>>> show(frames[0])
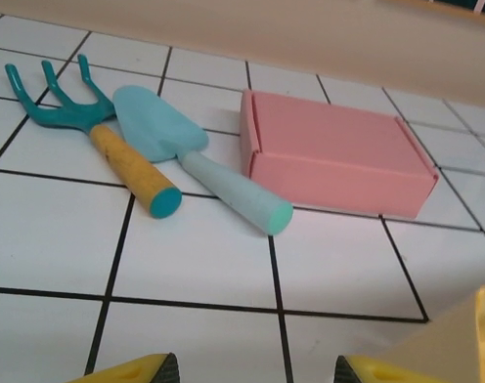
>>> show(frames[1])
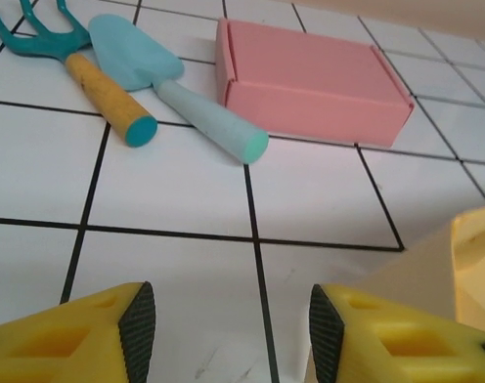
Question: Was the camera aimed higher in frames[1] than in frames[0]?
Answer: no

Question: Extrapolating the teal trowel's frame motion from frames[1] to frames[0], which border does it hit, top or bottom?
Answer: bottom

